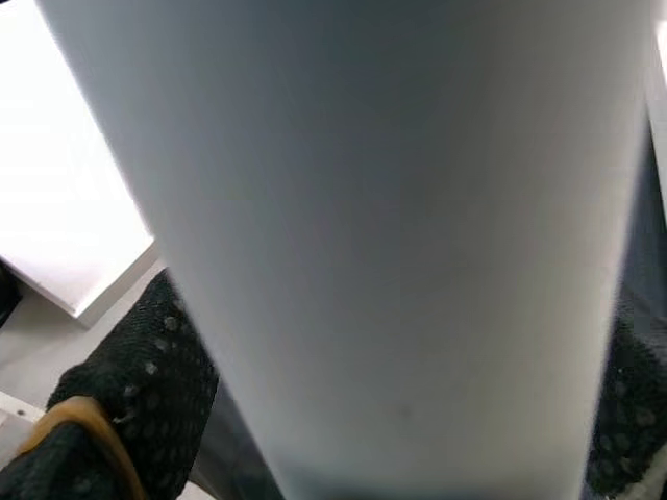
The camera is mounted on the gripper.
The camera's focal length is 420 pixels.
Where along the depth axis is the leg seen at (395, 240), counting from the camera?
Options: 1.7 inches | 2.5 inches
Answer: 1.7 inches
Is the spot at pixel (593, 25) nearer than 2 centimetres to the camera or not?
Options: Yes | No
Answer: No
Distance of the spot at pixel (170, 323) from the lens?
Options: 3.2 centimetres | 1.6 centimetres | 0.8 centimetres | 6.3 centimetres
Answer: 6.3 centimetres
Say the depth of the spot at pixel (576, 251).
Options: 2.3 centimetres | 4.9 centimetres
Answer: 4.9 centimetres
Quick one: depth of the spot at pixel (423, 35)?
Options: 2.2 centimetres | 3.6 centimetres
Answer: 3.6 centimetres
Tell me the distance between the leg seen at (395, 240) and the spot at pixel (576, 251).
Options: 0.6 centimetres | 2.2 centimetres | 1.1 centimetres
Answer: 2.2 centimetres
